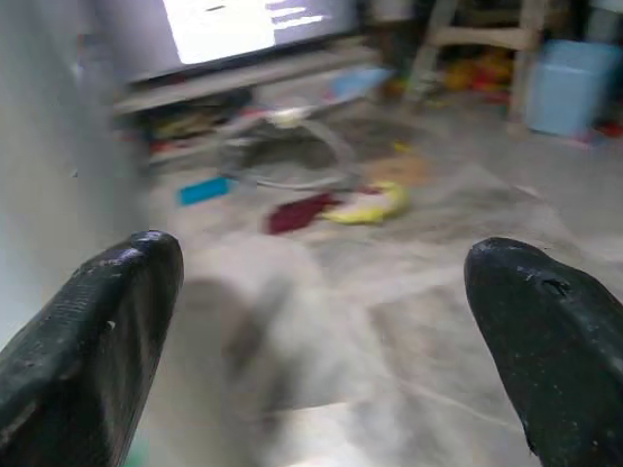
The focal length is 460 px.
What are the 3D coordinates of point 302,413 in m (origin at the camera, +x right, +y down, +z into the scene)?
(-0.019, 0.372, 0.944)

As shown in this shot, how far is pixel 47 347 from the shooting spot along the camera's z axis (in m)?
0.056

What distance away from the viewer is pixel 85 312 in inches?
2.44

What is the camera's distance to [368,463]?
33.89 inches

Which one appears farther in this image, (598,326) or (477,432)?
(477,432)

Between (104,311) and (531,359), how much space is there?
67 millimetres

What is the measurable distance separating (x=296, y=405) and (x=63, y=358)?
0.966 m

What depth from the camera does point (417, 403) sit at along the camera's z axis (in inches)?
36.69

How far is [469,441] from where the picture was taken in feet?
2.846

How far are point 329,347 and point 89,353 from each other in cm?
103.4

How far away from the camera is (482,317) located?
0.096m

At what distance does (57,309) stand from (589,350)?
2.88 inches

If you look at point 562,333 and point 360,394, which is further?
point 360,394

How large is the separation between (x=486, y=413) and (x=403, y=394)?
160mm

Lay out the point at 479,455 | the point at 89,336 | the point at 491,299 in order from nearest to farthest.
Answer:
the point at 89,336
the point at 491,299
the point at 479,455

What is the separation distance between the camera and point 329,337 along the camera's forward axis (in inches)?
42.70

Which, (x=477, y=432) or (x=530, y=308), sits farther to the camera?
(x=477, y=432)

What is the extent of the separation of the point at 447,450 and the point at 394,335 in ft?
0.897

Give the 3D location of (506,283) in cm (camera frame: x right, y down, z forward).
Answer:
(3.5, 0.9, 8.4)

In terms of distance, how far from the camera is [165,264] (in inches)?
3.57

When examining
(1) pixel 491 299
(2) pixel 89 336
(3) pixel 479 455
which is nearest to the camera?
(2) pixel 89 336

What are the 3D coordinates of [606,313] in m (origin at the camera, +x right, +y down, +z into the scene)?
(0.042, 0.011, 0.065)

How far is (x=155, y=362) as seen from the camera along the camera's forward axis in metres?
0.085
